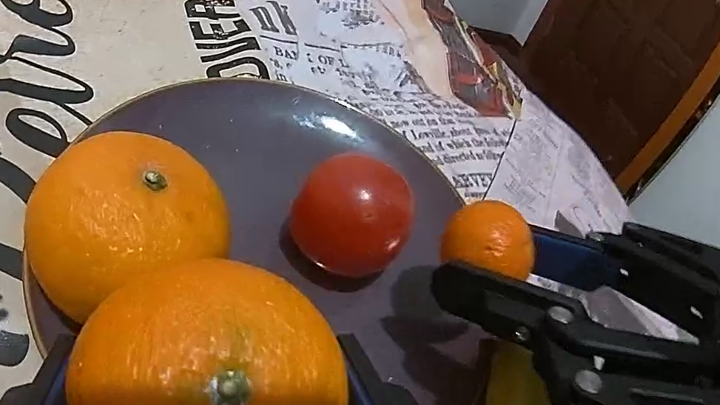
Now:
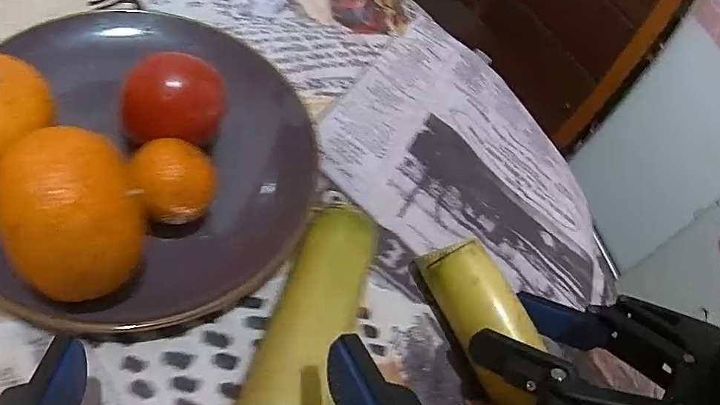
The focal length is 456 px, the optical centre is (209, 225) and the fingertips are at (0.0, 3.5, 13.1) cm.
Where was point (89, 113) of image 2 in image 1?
[243, 214]
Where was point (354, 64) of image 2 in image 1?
[489, 156]
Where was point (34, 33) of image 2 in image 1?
[160, 98]
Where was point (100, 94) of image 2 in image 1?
[251, 186]
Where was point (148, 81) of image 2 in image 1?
[334, 190]
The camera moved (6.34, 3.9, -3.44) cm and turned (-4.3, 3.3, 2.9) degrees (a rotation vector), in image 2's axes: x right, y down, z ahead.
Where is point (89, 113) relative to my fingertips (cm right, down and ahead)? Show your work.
Match in image 1: (243, 214)
Lens distortion: small
Corrected for the turn = (243, 214) rotated by (4.3, -3.3, -2.9) degrees = (215, 179)
Disparity in x = 215 - 89 = 126 px
Pixels from centre = 215 - 209 = 6 px
Depth = (focal length * move right - pixels from centre * move ahead) / disparity = (456 * 6.34 - 6 * (-3.44)) / 126 = (2891.04 - (-20.64)) / 126 = 2911.68 / 126 = 23.1 cm
Right of the camera ~ -6.4 cm
Down from the camera ~ -5.9 cm
Offset = (right, down, depth) - fingertips = (-6.4, -5.9, 23.1) - (0.0, 3.5, 13.1) = (-6.4, -9.4, 10.0) cm
Would closing now pinch that exact spot? no
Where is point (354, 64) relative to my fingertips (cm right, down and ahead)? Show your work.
Match in image 1: (489, 156)
Lens distortion: too large to triangulate
Depth by eye ~ 29.5 cm
Right of the camera ~ 10.2 cm
Down from the camera ~ -11.3 cm
Offset = (right, down, depth) - fingertips = (10.2, -11.3, 29.5) - (0.0, 3.5, 13.1) = (10.2, -14.8, 16.4) cm
Would closing now pinch that exact spot? no
